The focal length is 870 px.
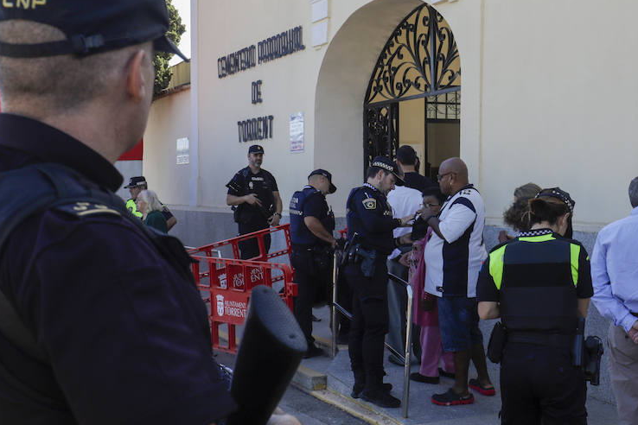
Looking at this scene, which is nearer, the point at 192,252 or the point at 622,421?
the point at 622,421

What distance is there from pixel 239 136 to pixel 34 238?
1248 centimetres

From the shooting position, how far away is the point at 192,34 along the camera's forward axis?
50.6 ft

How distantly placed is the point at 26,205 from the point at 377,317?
5679 millimetres

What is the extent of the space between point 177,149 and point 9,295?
1529cm

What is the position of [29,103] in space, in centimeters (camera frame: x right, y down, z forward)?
(-45, -17, 139)

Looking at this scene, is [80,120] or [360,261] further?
[360,261]

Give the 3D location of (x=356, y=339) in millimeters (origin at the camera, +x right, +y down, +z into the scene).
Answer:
(313, 1051, 7113)

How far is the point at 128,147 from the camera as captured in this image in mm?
1483

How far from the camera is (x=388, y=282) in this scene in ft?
22.8

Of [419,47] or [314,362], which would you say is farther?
[419,47]

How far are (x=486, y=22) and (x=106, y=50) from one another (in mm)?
7239

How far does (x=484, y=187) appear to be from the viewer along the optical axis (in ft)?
27.1

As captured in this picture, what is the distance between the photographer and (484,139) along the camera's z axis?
826 centimetres

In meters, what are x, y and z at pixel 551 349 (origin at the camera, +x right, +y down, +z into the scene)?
(1.12, 0.66, 4.08)

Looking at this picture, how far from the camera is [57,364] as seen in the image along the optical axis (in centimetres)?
116

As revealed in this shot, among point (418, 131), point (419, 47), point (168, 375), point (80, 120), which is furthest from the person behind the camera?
point (418, 131)

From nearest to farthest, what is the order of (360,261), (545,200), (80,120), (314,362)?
(80,120) → (545,200) → (360,261) → (314,362)

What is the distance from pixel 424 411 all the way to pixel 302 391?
4.88 feet

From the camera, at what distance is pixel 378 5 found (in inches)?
398

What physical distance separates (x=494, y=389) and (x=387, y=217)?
1.73 meters

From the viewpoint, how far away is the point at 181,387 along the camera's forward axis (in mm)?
1161

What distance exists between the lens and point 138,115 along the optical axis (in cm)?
145
